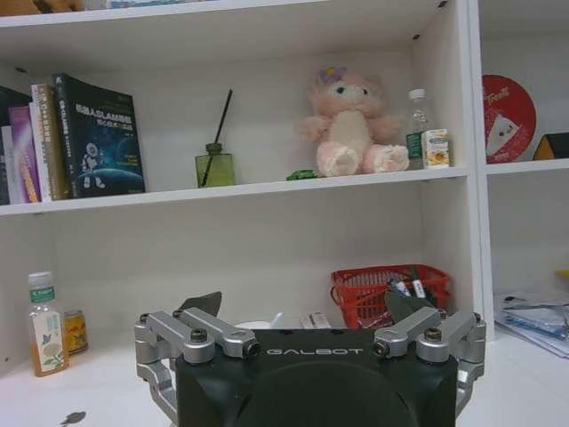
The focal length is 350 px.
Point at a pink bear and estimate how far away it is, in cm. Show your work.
Location: (348, 124)
Endpoints: (301, 124), (394, 117)
Size in the image = √((394 − 301)² + (124 − 117)²) = 93 px
Physical size ≈ 21.4 cm
Distance = focal length × physical size / size in the image = 350 × 21.4 / 93 = 80.5 cm
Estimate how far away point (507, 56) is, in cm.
87.1
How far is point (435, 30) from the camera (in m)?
0.74
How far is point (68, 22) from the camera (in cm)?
63.9
